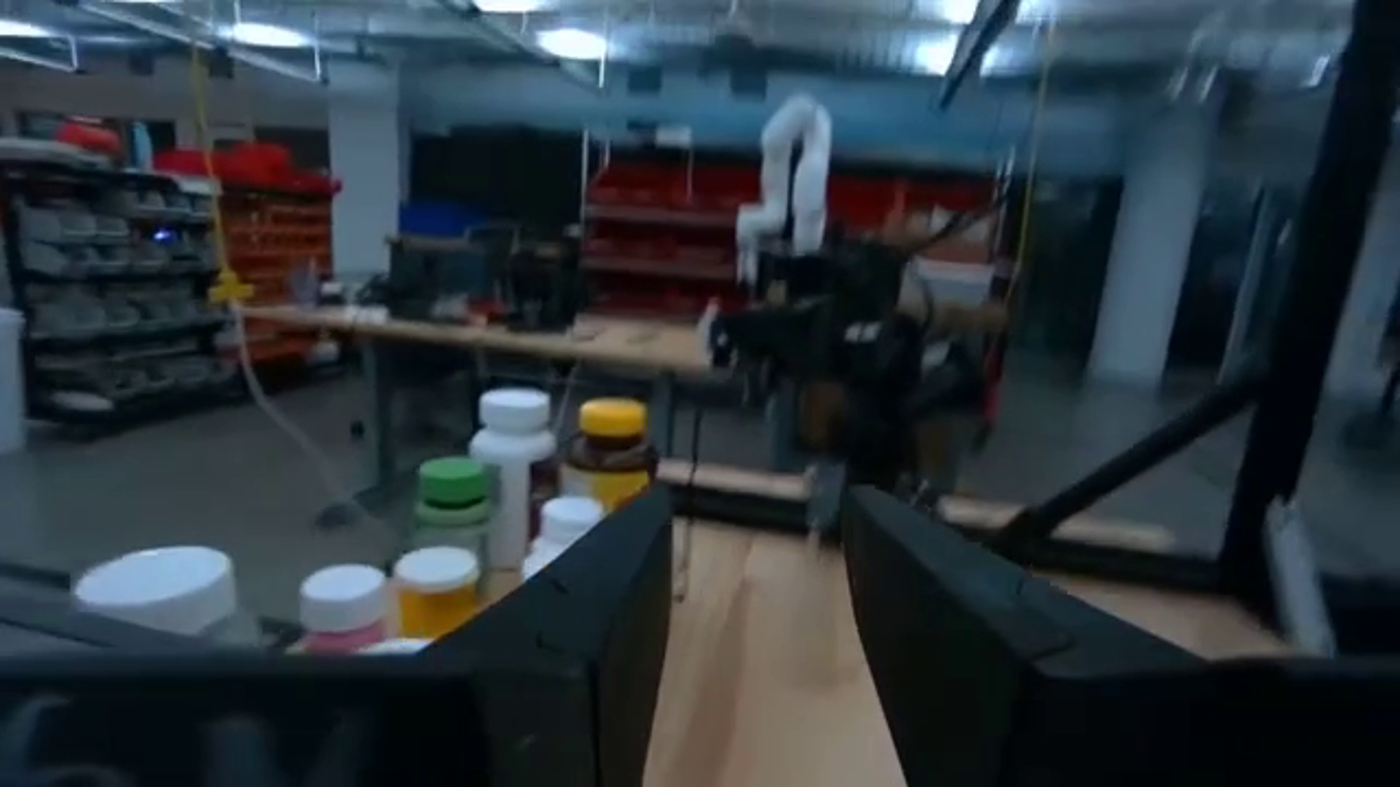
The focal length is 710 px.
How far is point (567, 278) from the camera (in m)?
3.398
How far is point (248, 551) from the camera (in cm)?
230.7
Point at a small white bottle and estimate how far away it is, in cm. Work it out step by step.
Position in the image: (512, 447)
Endpoints: (508, 389), (519, 565)
Apparent size = sqrt((519 - 508)^2 + (565 - 389)^2) = 176 px
True size ≈ 13.6 cm
Distance from the camera = focal length * true size / apparent size = 710 * 13.6 / 176 = 54.9 cm
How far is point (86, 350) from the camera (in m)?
3.389
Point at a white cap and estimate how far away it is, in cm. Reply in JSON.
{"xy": [162, 589], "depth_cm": 26.9}
